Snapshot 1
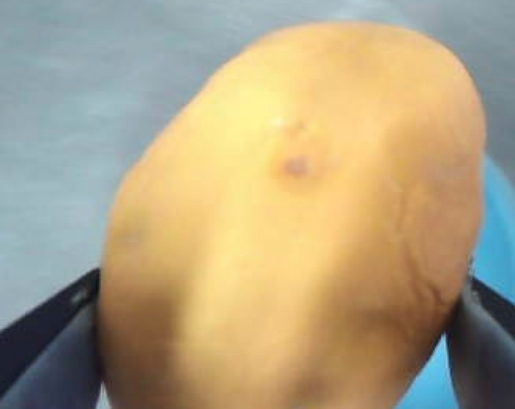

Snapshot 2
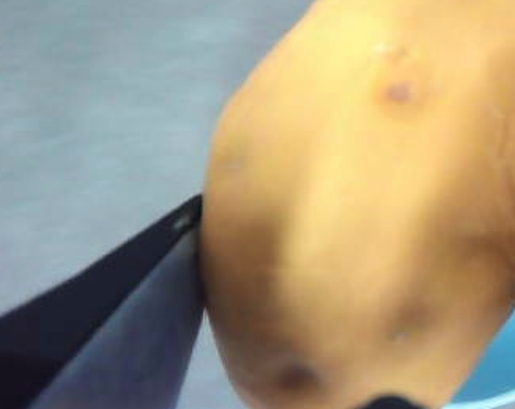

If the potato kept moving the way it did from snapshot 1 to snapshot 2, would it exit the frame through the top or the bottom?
The top

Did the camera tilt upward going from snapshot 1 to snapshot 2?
No

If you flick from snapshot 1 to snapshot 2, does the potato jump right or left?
Right

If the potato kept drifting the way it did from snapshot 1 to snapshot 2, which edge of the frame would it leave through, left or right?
Right

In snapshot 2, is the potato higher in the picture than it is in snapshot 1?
Yes

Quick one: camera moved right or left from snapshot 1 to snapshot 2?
Left

